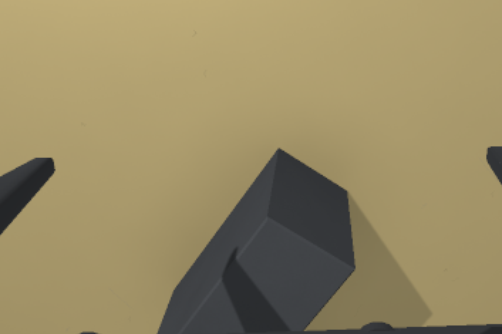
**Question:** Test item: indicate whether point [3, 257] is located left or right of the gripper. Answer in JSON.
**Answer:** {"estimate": "left"}

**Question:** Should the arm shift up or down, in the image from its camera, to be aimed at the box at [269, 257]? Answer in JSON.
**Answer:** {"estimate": "down"}

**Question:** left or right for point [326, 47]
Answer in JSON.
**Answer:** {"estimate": "right"}

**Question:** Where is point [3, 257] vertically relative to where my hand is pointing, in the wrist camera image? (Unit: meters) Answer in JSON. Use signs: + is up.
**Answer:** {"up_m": -0.097}

